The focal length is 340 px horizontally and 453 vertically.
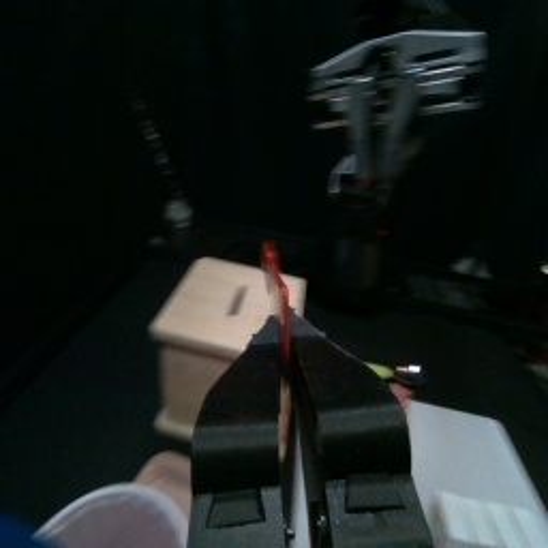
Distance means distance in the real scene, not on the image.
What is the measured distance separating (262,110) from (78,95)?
385 mm

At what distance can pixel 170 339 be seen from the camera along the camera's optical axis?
0.341 meters

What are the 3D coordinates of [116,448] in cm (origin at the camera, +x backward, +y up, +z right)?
(-36.3, -14.1, -17.2)

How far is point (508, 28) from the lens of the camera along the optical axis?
0.671 m

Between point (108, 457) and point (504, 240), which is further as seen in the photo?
point (504, 240)

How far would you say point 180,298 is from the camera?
385mm

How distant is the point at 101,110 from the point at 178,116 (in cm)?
26.5

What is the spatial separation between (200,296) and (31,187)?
0.234m

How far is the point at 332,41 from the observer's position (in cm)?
69.3

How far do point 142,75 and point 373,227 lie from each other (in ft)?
1.579

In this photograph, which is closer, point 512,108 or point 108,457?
point 108,457

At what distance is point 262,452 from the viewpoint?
0.070 metres

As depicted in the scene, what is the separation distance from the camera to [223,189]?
81.1 centimetres

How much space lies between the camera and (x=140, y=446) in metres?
0.369

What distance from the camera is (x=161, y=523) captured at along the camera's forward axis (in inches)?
8.05

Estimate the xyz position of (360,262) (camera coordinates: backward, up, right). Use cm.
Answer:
(-63.6, 1.9, 16.3)

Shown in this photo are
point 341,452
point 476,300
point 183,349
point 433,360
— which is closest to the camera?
point 341,452

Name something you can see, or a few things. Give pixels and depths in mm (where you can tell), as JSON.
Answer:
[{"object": "thin red knife", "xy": [277, 302]}, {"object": "wooden box", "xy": [225, 324], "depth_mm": 361}]
